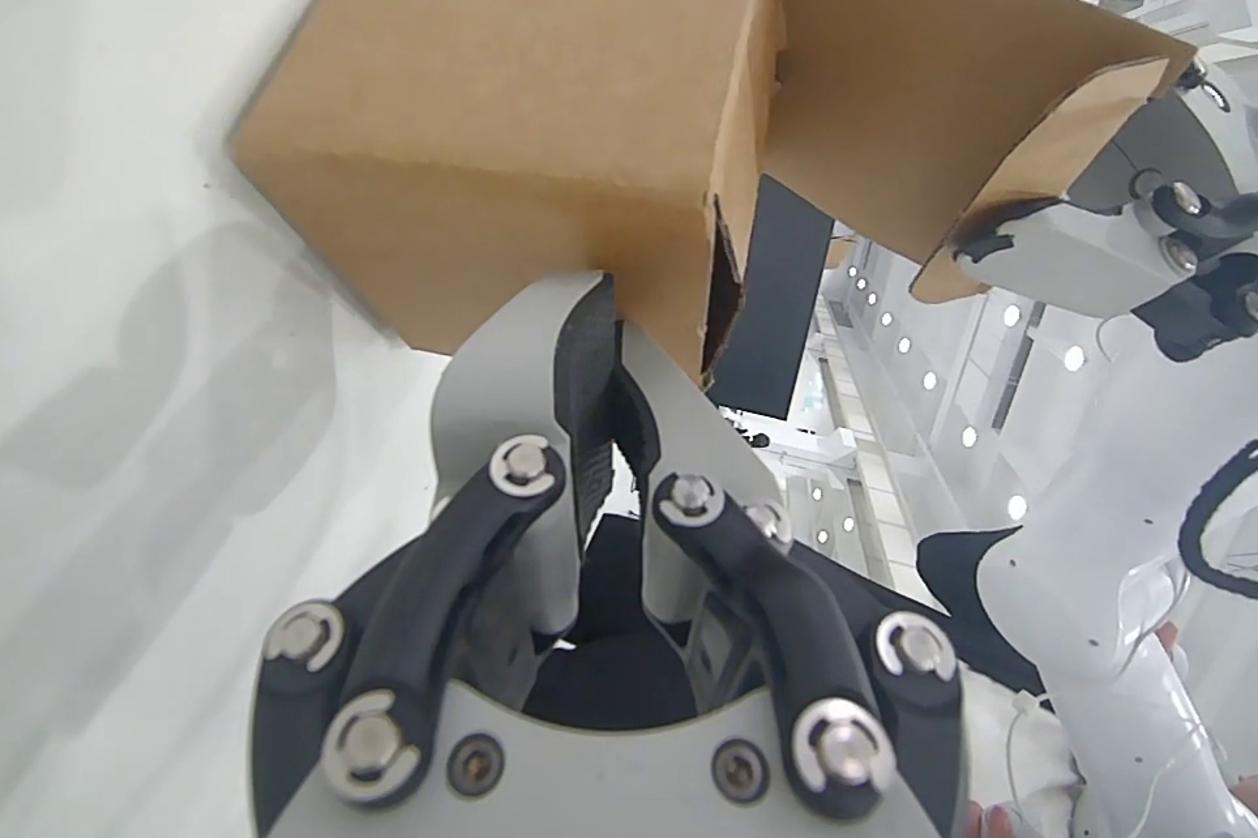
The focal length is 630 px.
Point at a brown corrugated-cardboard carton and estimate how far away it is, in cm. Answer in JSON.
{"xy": [525, 81], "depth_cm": 10.6}
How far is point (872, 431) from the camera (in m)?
6.282
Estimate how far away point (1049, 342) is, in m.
5.699
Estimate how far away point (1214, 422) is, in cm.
25.7
